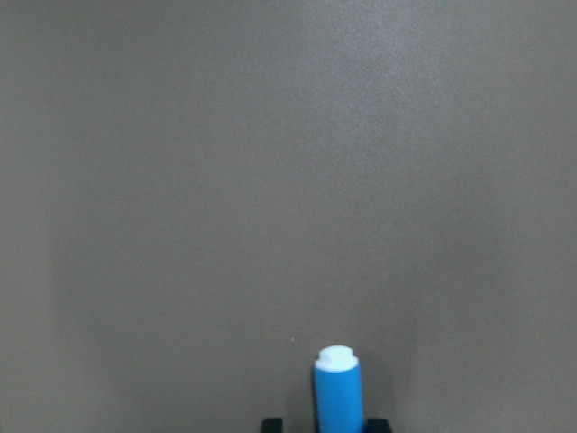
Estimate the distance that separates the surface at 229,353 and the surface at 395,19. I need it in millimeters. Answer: 146 millimeters
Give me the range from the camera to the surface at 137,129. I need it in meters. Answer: 0.165 meters
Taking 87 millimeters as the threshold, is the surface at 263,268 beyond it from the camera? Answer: Yep
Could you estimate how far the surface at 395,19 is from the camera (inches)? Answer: 6.5 inches
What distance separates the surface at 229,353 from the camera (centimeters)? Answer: 15.8 centimeters
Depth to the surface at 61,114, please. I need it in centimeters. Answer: 16.7 centimeters
